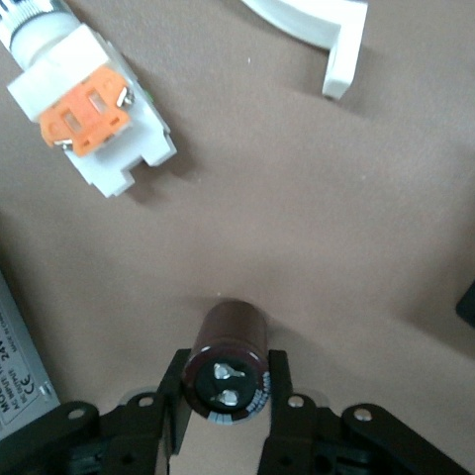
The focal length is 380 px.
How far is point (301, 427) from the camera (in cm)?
10.3
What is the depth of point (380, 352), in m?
0.17
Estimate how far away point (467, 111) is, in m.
0.15
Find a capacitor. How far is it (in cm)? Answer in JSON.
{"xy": [226, 371], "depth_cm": 12.9}
